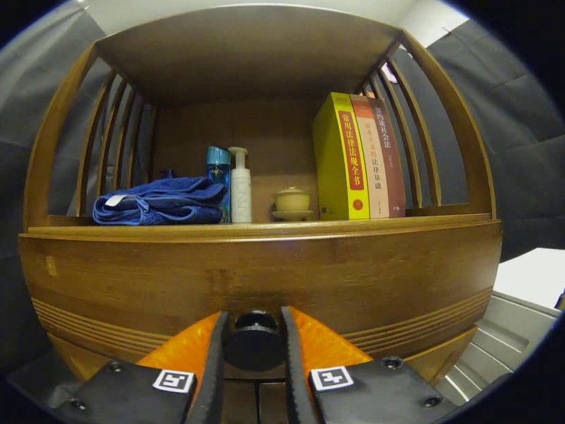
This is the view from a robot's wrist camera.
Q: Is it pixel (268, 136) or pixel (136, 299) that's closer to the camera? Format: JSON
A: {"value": "pixel (136, 299)"}
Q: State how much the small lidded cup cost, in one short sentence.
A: The photo doesn't show what the cup cost, so I can't tell.
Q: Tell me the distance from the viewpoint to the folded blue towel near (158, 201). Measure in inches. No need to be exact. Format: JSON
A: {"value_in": 10}
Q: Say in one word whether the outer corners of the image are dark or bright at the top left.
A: Dark
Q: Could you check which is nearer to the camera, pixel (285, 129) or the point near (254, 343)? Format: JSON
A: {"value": "point near (254, 343)"}
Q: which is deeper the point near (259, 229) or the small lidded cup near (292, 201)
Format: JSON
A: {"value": "small lidded cup"}
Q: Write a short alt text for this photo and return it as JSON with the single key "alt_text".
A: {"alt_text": "Wide-angle view from a gripper facing a wooden cabinet shelf that holds folded blue fabric, two bottles, a small lidded cup and a row of thick books."}
